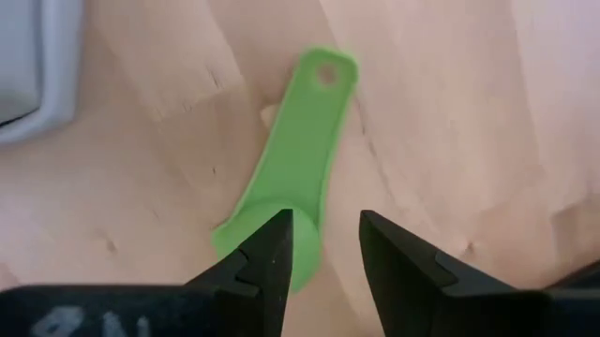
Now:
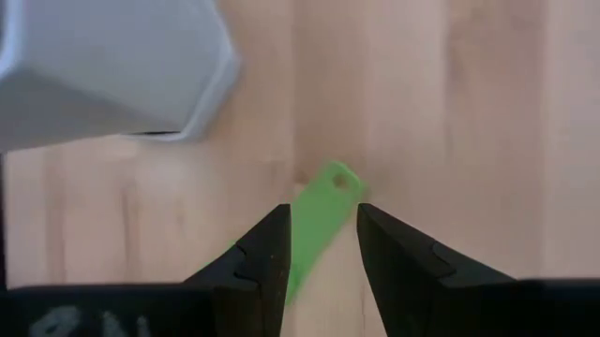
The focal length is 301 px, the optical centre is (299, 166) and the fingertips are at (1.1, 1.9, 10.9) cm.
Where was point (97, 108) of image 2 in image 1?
out of view
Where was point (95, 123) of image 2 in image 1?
out of view
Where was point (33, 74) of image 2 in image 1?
out of view
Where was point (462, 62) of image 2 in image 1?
out of view
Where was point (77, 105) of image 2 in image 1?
out of view
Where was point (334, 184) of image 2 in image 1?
[321, 81]
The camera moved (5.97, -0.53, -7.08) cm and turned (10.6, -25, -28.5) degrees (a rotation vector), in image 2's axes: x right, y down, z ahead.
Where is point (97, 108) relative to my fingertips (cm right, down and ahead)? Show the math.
Same point in image 1: out of view, so can't triangulate
Depth ≈ 13.1 cm
Right of the camera = (x - centre x) * depth / focal length = (97 - 299) * 13.1 / 301 = -8.8 cm
Down from the camera = (y - centre y) * depth / focal length = (108 - 166) * 13.1 / 301 = -2.5 cm
Offset = (right, down, depth) - fingertips = (-8.8, -2.5, 13.1) - (1.1, 1.9, 10.9) = (-9.9, -4.4, 2.2) cm
Between the fingers? no
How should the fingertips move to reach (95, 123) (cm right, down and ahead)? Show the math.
Same point in image 1: out of view, so can't triangulate
Depth ≈ 14.4 cm
Right of the camera = (x - centre x) * depth / focal length = (95 - 299) * 14.4 / 301 = -9.8 cm
Down from the camera = (y - centre y) * depth / focal length = (123 - 166) * 14.4 / 301 = -2.1 cm
Offset = (right, down, depth) - fingertips = (-9.8, -2.1, 14.4) - (1.1, 1.9, 10.9) = (-10.9, -4.0, 3.5) cm
Between the fingers? no
